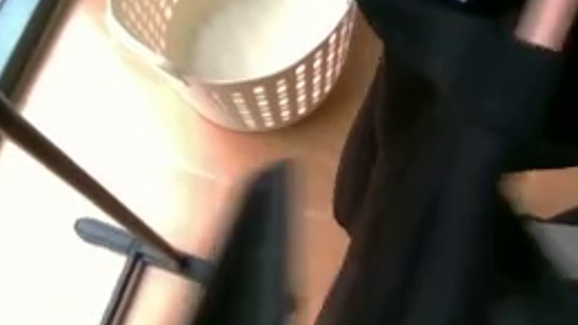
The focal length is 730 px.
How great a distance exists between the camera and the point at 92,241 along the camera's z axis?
1306 millimetres

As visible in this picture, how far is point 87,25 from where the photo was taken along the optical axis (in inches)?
57.41

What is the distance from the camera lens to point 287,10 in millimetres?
1402

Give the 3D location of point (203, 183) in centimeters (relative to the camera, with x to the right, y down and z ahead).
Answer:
(-15.7, 4.0, 134.7)

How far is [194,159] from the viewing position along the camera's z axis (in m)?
1.364

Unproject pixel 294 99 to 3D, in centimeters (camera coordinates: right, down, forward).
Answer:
(1.0, -10.4, 120.5)

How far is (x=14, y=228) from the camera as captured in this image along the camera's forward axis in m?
1.328

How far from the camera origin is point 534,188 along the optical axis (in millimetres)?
1248

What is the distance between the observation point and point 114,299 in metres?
1.268

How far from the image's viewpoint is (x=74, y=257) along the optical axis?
1303mm

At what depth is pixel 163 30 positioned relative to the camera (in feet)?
4.358
